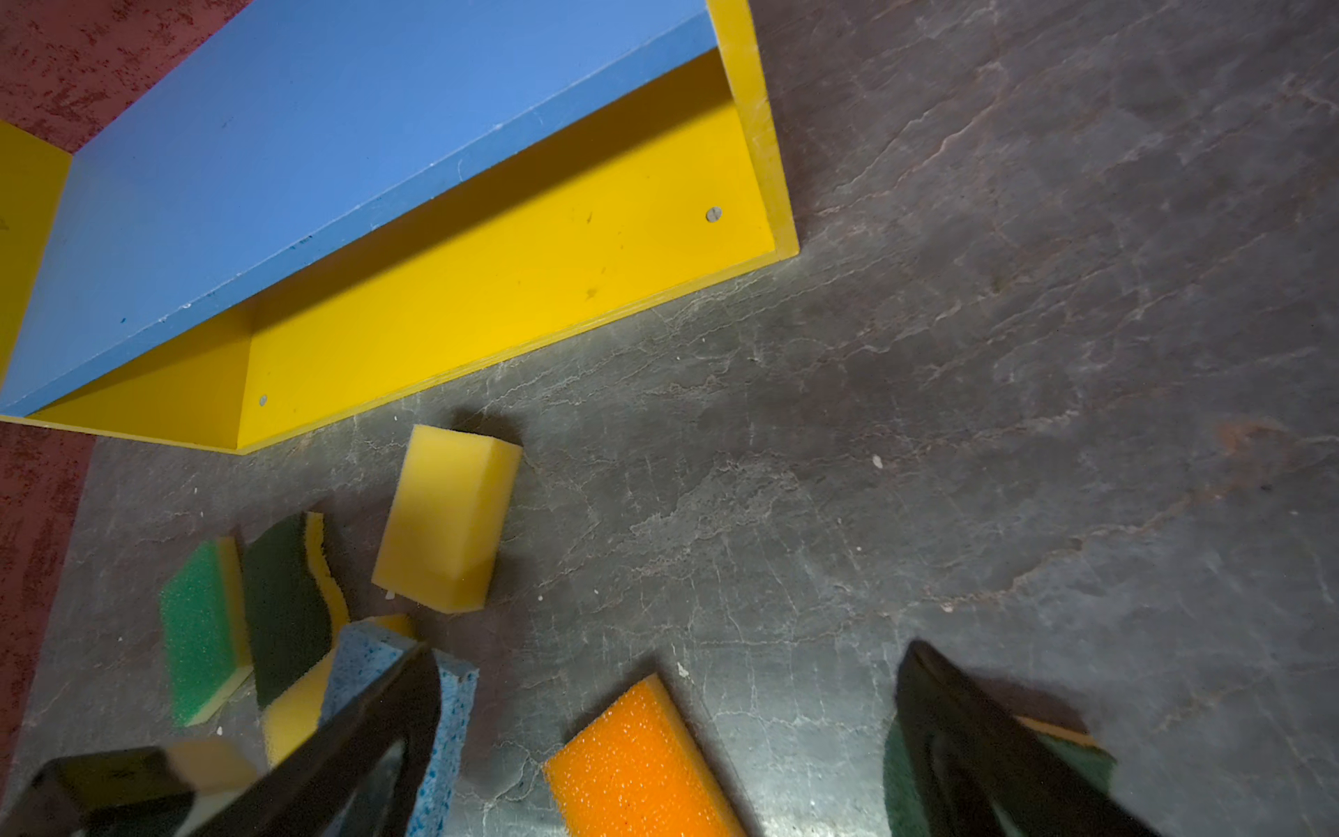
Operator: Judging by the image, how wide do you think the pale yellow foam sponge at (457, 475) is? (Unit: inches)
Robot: 2.9
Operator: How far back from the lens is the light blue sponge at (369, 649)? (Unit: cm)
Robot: 22.5
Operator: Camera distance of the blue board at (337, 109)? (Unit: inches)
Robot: 8.6
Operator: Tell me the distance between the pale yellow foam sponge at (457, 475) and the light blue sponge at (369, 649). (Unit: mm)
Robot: 97
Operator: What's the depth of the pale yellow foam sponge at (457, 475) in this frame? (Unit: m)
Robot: 0.291
